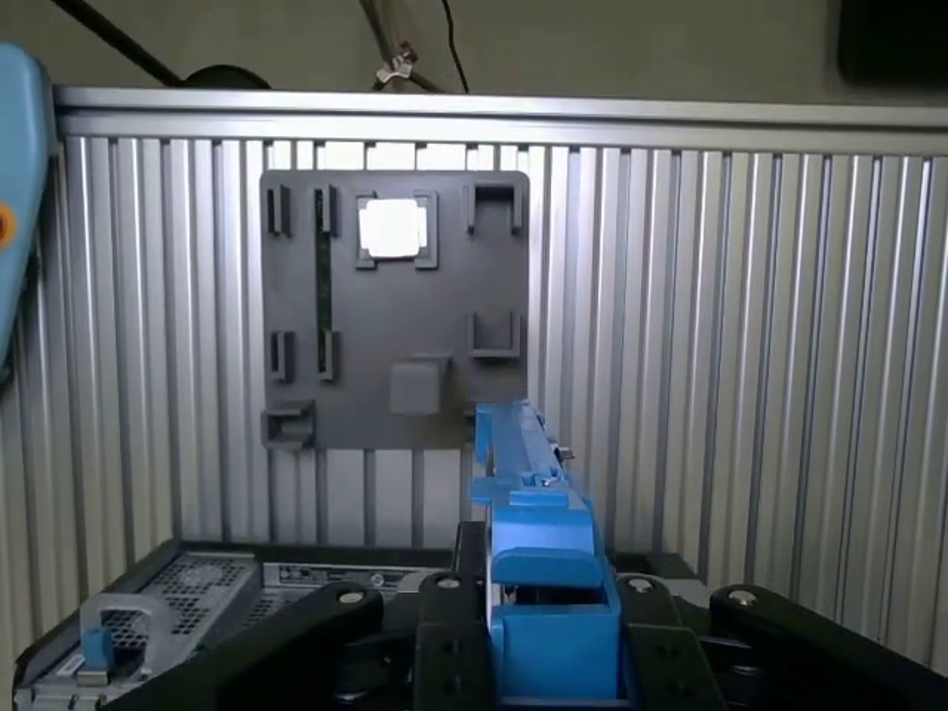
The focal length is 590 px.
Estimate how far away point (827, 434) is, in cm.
46.8
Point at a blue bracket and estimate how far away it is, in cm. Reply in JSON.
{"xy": [557, 651], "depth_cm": 9.9}
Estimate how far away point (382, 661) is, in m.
0.106
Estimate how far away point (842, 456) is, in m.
0.470
